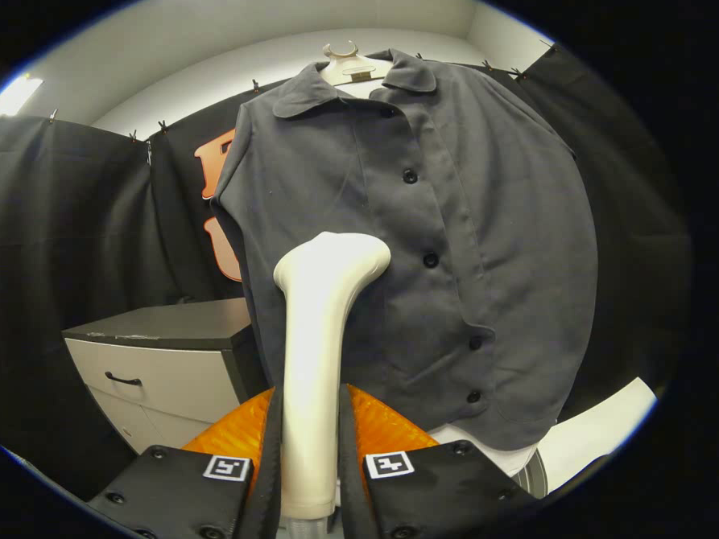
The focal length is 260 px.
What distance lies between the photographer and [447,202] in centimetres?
26.0

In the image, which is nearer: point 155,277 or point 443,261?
point 443,261

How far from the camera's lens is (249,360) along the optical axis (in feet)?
0.956

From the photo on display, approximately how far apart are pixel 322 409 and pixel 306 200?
240 millimetres

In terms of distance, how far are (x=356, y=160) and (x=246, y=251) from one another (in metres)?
0.166

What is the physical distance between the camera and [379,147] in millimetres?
269

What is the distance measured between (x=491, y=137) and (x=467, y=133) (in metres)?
0.032

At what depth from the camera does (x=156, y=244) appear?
0.990m

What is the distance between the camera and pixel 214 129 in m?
0.967

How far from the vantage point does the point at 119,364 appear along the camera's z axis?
0.957 feet

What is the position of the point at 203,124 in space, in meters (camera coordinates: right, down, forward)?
(-0.743, -0.881, 0.976)

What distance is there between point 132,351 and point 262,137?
1.388 ft

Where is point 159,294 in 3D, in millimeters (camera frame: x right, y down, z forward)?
(-900, 126, 941)

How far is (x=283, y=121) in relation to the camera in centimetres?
28.7

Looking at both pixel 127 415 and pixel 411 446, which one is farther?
pixel 127 415

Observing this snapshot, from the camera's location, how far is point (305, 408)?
107 millimetres

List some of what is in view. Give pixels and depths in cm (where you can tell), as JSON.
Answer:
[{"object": "garment steamer", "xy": [316, 335], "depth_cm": 13.4}, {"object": "low cabinet", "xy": [167, 359], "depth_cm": 27.2}, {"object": "pale hanger", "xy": [353, 65]}, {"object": "dark grey button-front shirt", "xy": [456, 246], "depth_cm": 25.6}]

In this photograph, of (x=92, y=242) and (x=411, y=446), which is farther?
(x=92, y=242)
